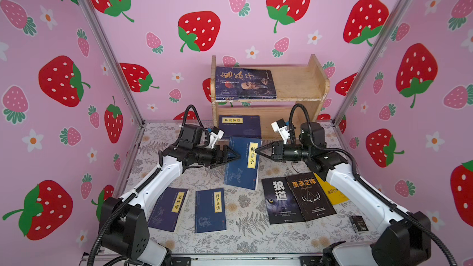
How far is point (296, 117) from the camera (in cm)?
96.1
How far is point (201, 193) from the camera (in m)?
0.940
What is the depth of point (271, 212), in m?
0.881
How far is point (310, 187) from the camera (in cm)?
94.7
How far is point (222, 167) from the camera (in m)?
1.041
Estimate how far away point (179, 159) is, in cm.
58.5
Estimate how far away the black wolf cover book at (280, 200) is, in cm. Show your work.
Edges: (266, 203), (294, 197)
Actual size ≈ 13.4 cm
Size in pixels = √((294 - 266)² + (203 - 197)²) = 29 px
Focal length ≈ 210 px
Depth = focal length · actual size / size in pixels = 210 · 13.4 / 29 = 97.0 cm
